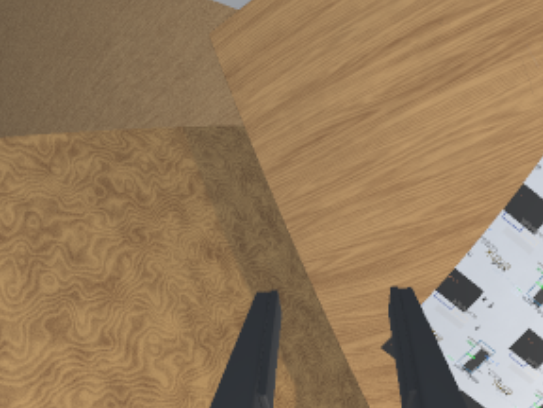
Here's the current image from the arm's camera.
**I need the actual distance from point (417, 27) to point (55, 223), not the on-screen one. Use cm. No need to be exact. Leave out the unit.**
51

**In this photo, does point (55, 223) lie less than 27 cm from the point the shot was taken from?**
no

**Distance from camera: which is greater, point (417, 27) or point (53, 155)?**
point (53, 155)

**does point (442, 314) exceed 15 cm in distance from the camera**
yes

